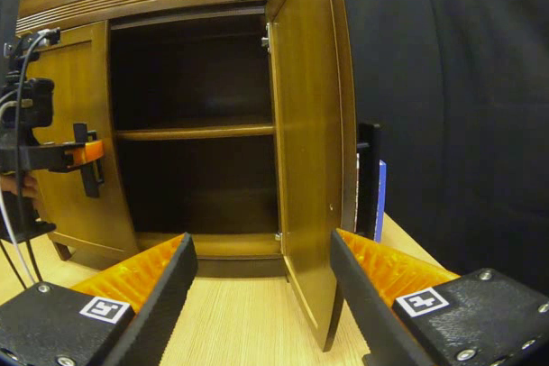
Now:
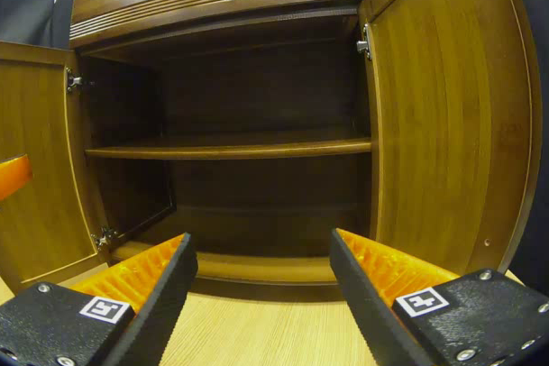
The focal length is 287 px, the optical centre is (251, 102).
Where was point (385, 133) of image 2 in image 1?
[281, 119]
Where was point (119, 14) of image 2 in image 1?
[60, 11]
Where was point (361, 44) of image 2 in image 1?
[264, 40]
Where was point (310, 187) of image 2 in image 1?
[236, 172]
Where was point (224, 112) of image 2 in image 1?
[156, 101]
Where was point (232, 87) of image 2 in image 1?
[162, 78]
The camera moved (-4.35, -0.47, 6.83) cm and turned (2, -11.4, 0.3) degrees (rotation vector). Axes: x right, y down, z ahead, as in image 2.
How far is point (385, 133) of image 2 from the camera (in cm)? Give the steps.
Match in image 1: (281, 119)
Lens distortion: too large to triangulate
Depth by eye ≈ 34.2 cm
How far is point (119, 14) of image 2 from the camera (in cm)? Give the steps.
Match in image 1: (60, 11)
Lens distortion: too large to triangulate
Depth by eye ≈ 49.7 cm
